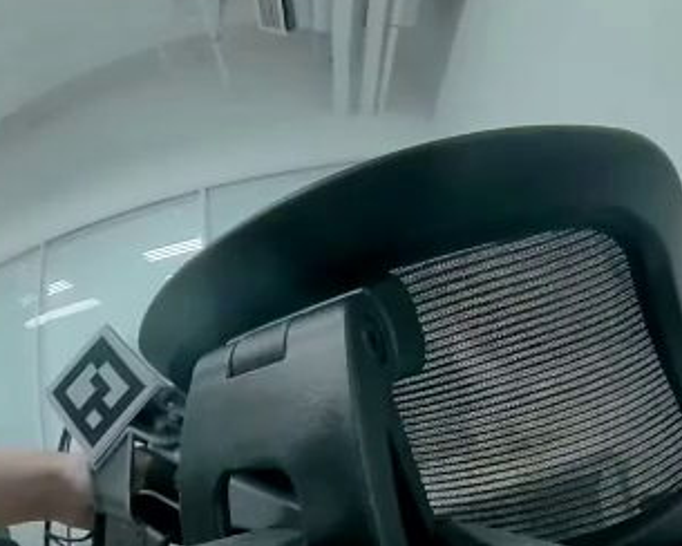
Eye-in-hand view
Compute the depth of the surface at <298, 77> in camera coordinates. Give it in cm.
217.2 cm
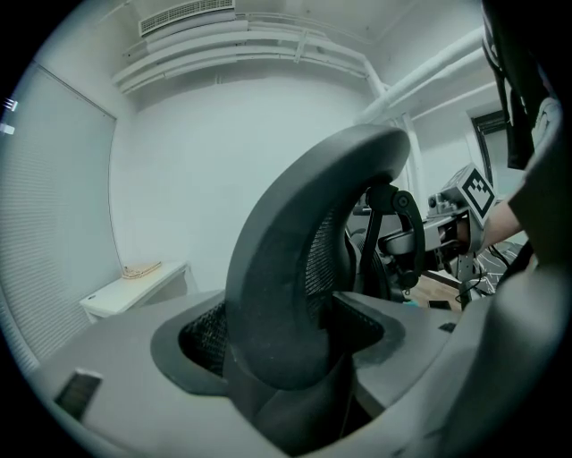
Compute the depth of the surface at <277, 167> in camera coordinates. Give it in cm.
118.6 cm
